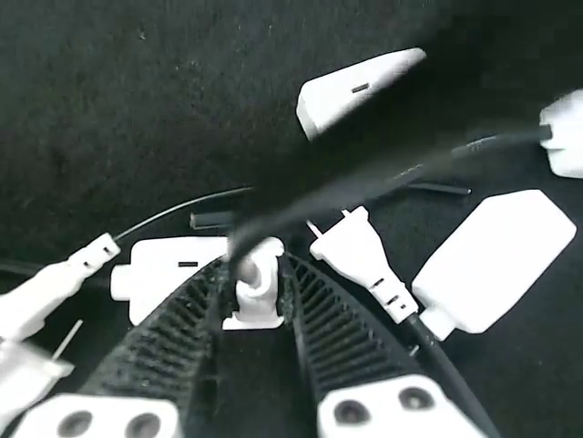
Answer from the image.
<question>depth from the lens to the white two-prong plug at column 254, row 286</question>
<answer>0.122 metres.</answer>
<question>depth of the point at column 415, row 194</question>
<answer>0.157 metres.</answer>
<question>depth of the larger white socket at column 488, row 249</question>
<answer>0.130 metres.</answer>
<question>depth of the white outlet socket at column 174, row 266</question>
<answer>0.135 metres.</answer>
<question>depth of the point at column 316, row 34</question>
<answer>0.165 metres.</answer>
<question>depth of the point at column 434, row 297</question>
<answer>0.133 metres.</answer>
